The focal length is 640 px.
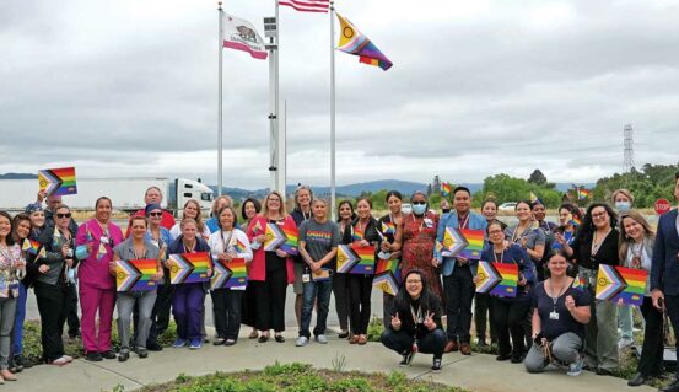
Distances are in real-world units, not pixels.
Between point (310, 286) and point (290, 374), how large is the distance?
2006 millimetres

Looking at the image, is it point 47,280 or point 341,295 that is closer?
point 47,280

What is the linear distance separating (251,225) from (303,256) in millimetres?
856

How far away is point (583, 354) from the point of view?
7389mm

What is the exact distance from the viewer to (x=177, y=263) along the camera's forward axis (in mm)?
7912

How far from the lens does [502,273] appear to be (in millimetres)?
7549

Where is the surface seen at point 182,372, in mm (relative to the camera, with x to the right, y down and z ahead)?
(-1681, 1890, 6742)

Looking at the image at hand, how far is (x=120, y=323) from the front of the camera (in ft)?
24.6

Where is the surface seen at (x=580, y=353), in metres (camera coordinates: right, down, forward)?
(2.67, 1.74, 7.22)

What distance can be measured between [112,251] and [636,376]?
5974 mm

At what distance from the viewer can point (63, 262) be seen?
23.5ft

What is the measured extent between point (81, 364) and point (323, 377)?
2.89 metres

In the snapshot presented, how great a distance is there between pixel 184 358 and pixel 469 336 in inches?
137

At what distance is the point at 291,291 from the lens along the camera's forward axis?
13905 millimetres

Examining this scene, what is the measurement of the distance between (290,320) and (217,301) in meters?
2.51

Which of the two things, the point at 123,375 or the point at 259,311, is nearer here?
the point at 123,375

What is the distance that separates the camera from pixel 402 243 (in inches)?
330

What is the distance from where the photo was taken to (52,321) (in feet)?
23.5

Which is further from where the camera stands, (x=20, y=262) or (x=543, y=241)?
(x=543, y=241)

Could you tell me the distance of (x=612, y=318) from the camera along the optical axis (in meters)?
7.29

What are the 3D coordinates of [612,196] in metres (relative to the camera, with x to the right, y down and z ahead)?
(3.70, 0.00, 8.85)
